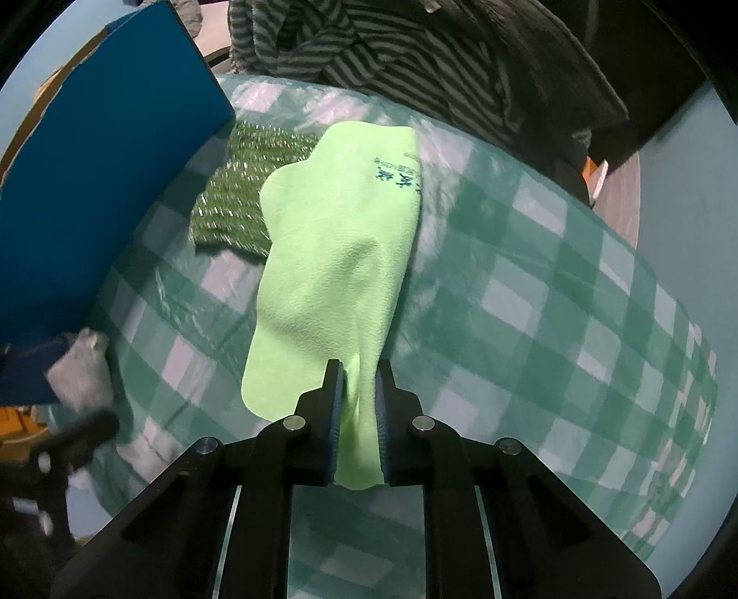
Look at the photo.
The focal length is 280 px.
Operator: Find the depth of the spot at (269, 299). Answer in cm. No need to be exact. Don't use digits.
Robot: Twelve centimetres.
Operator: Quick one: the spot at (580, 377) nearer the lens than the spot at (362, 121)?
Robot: Yes.
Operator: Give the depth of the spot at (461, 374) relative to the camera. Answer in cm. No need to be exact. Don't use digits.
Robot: Twelve centimetres.
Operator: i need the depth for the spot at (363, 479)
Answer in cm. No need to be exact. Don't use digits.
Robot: Eleven centimetres.
